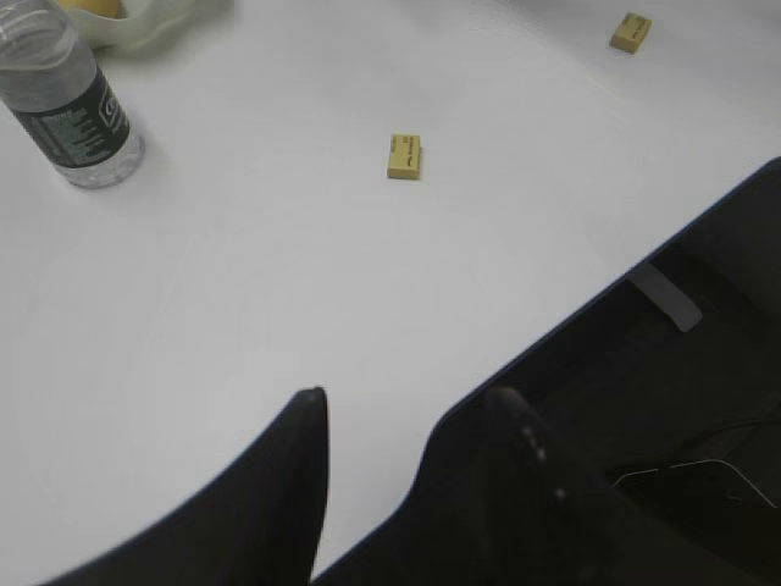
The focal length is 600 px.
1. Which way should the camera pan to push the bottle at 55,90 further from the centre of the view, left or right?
right
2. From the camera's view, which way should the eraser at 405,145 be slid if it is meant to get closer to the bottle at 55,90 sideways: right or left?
left
